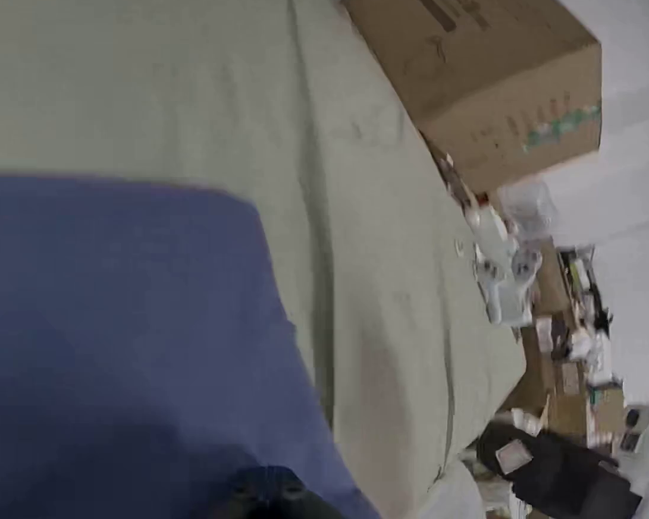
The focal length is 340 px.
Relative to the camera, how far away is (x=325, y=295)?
218 millimetres

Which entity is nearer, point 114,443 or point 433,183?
point 114,443

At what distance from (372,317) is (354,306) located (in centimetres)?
2.4

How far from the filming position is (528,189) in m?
1.211

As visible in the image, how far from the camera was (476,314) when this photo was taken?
21.24 inches

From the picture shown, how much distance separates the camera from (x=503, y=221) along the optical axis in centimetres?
119.9

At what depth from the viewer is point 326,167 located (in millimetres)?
289

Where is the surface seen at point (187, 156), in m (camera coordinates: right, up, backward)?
(-0.072, 0.059, -0.172)

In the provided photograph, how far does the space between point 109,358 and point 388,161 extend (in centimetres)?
40.5

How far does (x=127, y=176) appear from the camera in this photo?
5.44 inches

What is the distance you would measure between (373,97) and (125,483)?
1.911ft

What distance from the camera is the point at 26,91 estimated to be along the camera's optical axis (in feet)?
0.359

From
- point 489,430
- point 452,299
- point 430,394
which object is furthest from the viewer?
point 452,299

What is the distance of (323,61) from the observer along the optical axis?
16.60 inches

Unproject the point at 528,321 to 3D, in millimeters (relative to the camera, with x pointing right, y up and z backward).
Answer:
(546, -136, -797)

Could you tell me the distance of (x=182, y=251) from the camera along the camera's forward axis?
14.1 centimetres

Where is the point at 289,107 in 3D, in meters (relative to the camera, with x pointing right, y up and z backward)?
(-0.026, 0.136, -0.286)

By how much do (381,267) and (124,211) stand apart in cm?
21.8

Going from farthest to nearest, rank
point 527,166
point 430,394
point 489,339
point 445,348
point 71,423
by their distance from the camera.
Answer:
point 527,166 → point 489,339 → point 445,348 → point 430,394 → point 71,423

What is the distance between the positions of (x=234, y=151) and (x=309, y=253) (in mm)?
81

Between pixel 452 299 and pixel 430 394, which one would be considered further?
pixel 452 299

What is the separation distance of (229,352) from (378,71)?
29.36 inches

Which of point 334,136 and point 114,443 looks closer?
point 114,443
